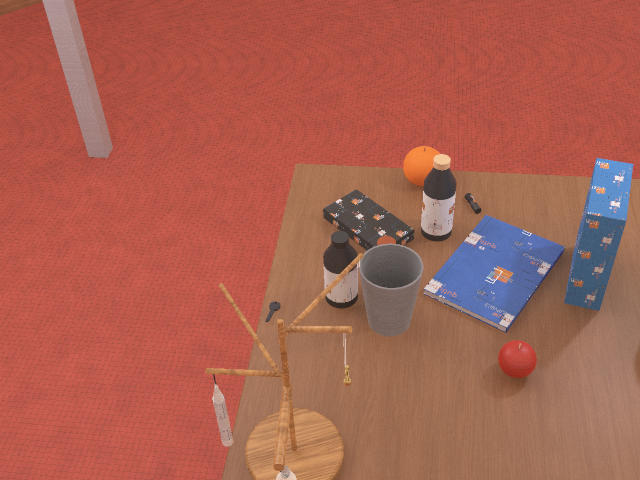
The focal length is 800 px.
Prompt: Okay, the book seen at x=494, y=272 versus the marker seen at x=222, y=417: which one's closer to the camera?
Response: the marker

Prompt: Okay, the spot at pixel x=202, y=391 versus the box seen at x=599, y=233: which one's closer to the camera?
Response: the box seen at x=599, y=233

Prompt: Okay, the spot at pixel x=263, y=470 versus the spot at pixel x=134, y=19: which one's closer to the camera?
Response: the spot at pixel x=263, y=470

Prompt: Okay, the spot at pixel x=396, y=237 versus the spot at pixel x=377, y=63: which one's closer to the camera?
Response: the spot at pixel x=396, y=237

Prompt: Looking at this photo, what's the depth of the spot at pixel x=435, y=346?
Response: 4.4 ft

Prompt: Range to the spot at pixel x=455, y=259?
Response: 4.8 ft

